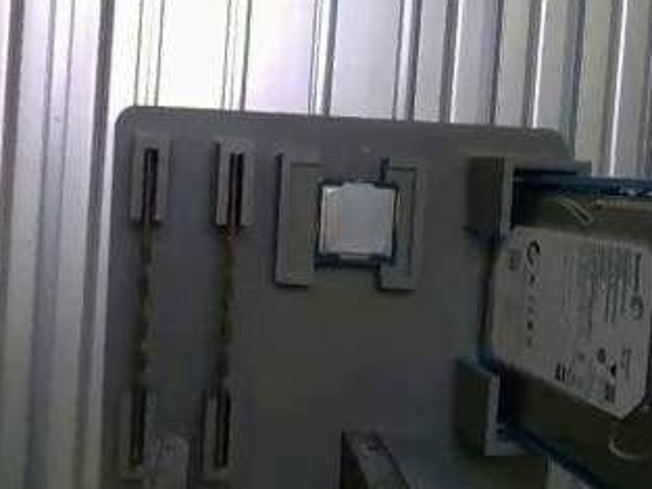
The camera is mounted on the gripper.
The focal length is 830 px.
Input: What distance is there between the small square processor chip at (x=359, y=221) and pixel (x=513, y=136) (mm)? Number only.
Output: 85
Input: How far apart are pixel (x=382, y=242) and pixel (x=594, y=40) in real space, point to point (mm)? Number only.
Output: 142
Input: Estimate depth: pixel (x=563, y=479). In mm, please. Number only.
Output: 417
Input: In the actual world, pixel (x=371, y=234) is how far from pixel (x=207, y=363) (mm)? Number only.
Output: 92
